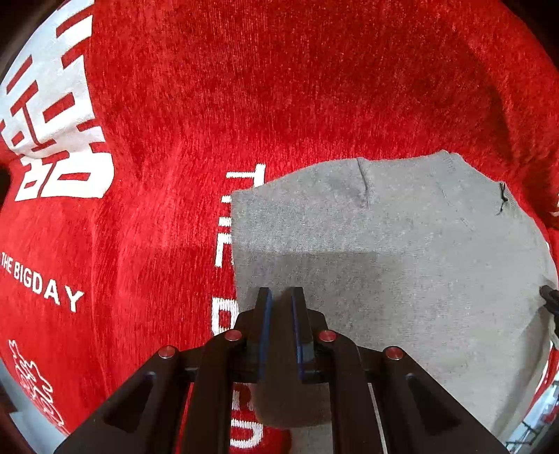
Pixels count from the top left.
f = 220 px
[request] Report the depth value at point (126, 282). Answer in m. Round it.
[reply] Around 0.16 meters
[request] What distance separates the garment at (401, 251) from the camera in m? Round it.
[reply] Around 0.14 meters
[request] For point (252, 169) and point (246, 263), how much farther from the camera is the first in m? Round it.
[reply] Around 0.05 meters
